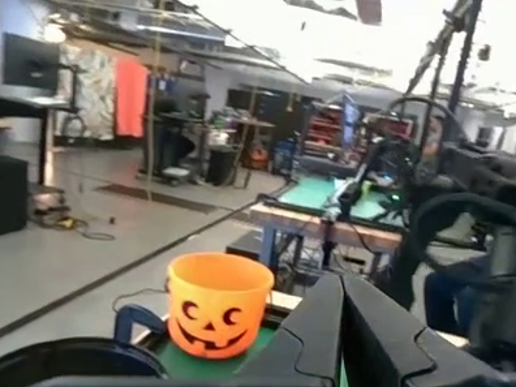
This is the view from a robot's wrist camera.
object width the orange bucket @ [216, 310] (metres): 0.151
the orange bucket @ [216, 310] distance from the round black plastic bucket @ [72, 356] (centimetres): 22.9
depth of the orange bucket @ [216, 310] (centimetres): 64.7
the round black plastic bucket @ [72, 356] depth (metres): 0.449
